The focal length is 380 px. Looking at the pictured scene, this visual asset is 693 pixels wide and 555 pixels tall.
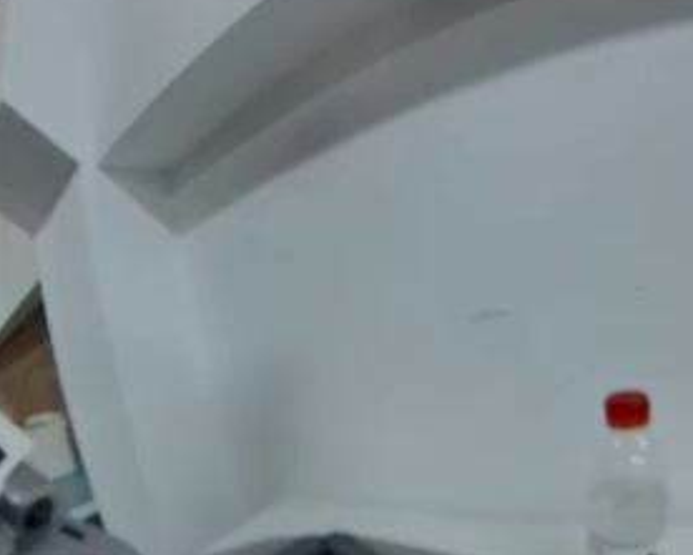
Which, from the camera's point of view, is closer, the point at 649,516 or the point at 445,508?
the point at 649,516

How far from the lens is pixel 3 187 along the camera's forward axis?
0.67 meters

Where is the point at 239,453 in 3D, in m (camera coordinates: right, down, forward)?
(-0.215, 0.350, 0.689)

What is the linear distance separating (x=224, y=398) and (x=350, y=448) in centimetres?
29.1

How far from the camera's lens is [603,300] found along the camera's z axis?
1.249ft

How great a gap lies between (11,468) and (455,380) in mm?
459

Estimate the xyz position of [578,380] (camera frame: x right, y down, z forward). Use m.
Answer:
(0.270, 0.110, 0.393)

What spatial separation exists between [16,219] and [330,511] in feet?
3.18

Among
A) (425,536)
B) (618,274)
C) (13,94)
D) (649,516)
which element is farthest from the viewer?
(13,94)

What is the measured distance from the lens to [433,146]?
0.47m

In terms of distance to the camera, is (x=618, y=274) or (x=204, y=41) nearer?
(x=618, y=274)

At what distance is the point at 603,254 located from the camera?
380mm

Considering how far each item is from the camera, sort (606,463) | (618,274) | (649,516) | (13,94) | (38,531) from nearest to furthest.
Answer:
(38,531), (649,516), (606,463), (618,274), (13,94)

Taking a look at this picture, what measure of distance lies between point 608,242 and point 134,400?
730 millimetres

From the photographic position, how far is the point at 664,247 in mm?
346

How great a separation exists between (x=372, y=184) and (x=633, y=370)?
392 mm

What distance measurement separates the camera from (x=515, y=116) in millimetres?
423

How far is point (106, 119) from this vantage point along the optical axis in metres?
0.60

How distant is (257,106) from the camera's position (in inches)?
24.22

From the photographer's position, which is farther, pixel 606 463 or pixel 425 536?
pixel 425 536

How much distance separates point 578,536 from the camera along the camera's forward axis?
0.35m

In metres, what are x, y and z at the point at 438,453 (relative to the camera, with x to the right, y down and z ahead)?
(0.130, 0.239, 0.480)

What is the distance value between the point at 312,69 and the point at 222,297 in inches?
16.37
